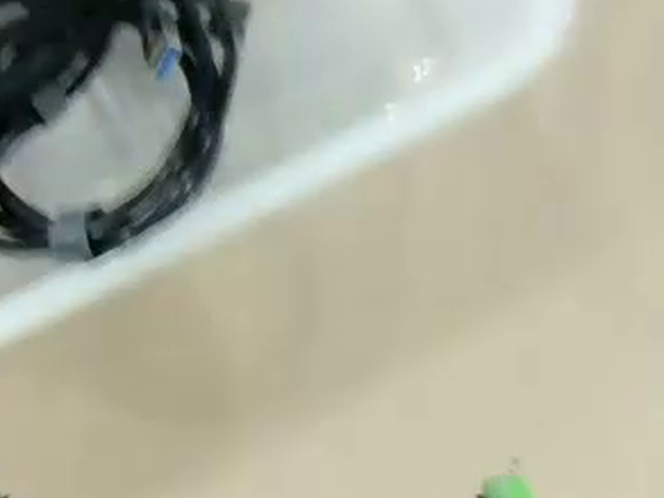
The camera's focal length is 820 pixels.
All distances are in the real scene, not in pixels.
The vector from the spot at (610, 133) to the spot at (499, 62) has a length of 14.6cm.
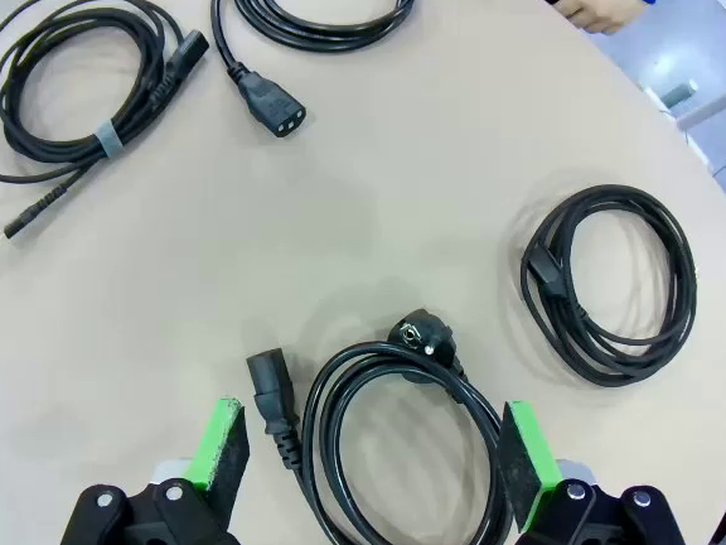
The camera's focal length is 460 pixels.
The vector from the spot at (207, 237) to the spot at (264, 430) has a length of 11.1cm.
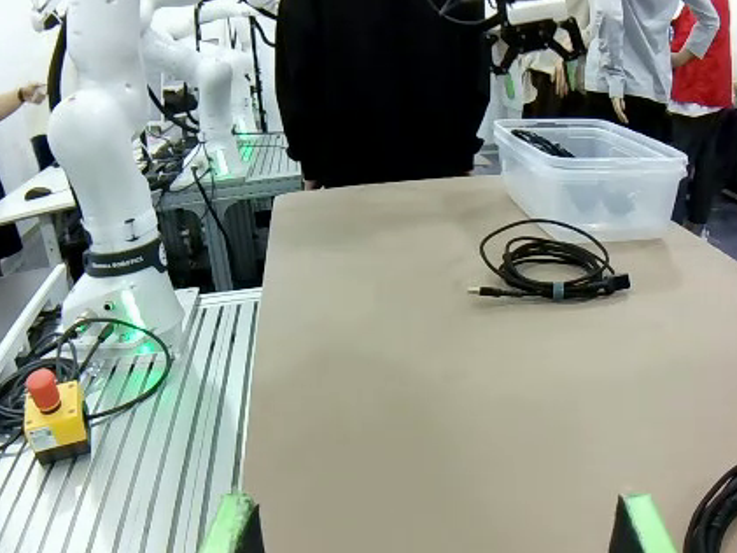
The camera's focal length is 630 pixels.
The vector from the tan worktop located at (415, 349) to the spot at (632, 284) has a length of 27.9cm.
